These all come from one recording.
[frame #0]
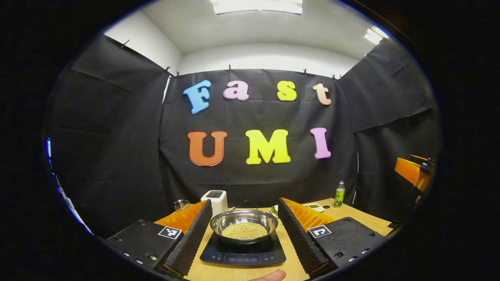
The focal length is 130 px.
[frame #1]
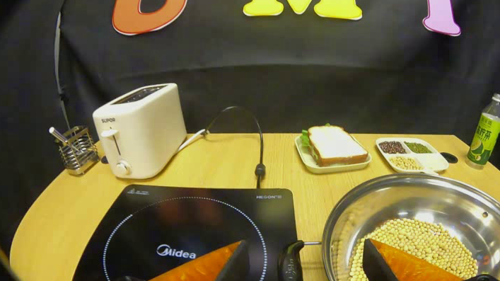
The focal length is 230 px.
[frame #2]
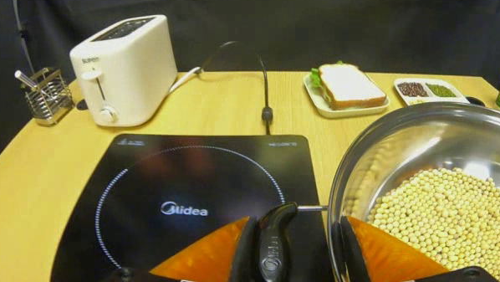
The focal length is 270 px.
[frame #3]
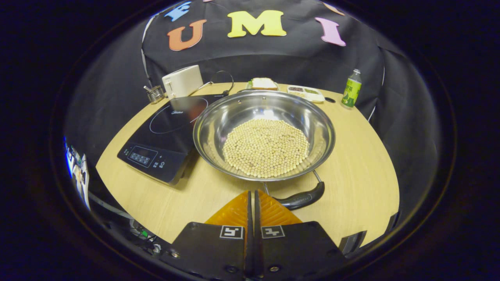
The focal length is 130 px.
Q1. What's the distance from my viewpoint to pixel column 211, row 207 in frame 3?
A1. Approximately 0.187 metres.

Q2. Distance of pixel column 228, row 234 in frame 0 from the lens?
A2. About 0.390 metres.

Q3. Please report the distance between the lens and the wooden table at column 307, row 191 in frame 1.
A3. About 0.358 metres.

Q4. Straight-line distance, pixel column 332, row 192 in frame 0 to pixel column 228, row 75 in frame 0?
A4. My estimate is 1.532 metres.

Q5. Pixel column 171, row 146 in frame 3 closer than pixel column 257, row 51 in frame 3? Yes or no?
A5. Yes.

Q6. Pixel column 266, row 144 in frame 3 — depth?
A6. The camera is 0.269 metres from pixel column 266, row 144 in frame 3.

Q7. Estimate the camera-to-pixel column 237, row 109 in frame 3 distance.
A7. About 0.315 metres.

